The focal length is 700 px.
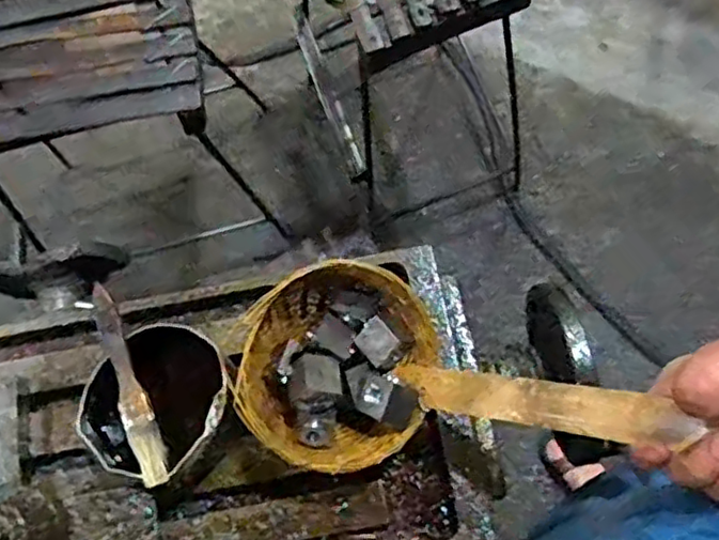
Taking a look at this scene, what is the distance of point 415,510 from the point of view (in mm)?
552

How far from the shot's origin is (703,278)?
140.7 cm

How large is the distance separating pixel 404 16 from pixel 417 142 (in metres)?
0.68

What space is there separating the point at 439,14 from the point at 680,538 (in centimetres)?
70.8

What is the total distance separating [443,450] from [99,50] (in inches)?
31.86

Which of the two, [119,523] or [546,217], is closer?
[119,523]

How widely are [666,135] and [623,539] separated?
1425 mm

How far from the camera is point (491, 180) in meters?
1.48

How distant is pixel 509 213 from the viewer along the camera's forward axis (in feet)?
4.87

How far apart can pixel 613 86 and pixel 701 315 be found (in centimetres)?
57.0

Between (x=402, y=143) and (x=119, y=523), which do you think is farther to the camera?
(x=402, y=143)

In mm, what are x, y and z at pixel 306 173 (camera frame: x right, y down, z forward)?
(-118, -215, 1553)

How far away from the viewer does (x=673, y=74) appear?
1547mm

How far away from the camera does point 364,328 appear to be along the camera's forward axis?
1.652 feet

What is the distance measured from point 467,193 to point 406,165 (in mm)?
155

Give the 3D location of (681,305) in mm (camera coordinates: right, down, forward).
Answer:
(656, 71, 1404)

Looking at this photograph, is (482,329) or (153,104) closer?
(153,104)

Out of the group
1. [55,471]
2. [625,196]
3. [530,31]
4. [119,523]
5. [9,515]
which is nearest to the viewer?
[9,515]

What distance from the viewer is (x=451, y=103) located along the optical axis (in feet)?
5.12

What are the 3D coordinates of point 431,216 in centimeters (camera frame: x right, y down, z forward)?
(15.7, -11.7, 151.4)

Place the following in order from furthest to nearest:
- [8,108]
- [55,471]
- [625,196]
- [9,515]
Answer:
1. [625,196]
2. [8,108]
3. [55,471]
4. [9,515]

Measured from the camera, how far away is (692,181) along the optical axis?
1.46 meters

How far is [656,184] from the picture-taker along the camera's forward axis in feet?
4.78
